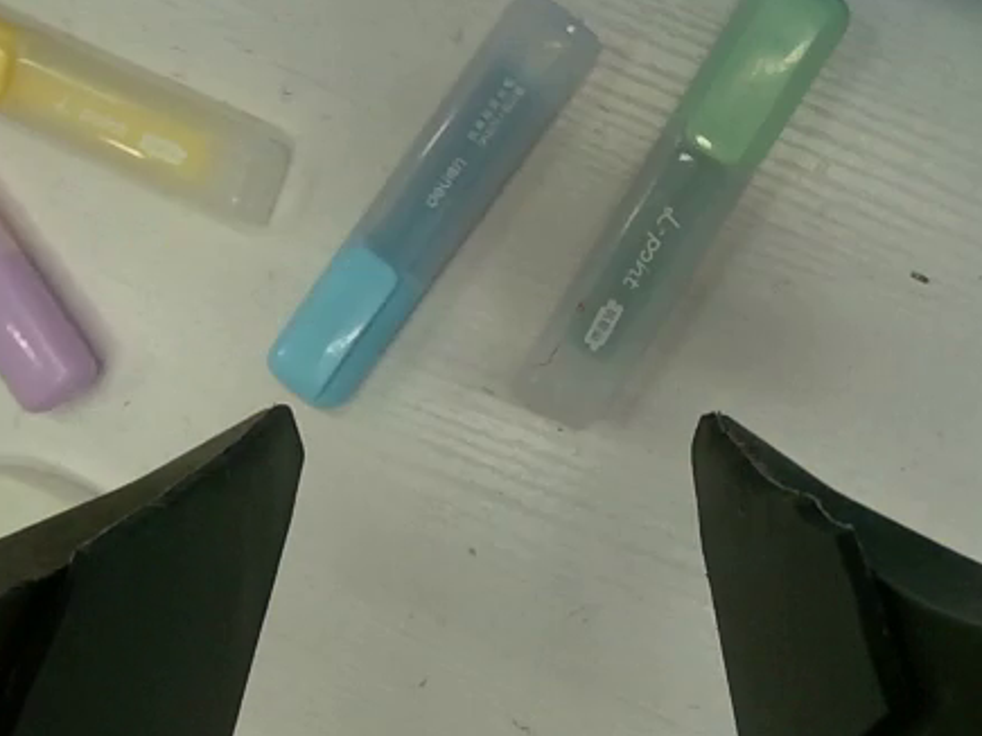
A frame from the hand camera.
Scanning the image from right to left, is the blue highlighter located at [434, 197] passed before the green highlighter located at [700, 184]?
a. yes
b. no
Answer:
b
Which side of the blue highlighter located at [434, 197], right or left from the camera's view, can a gripper come in from sideways with no risk of bumping the green highlighter located at [700, 184]?
a. right
b. left
Answer:
b
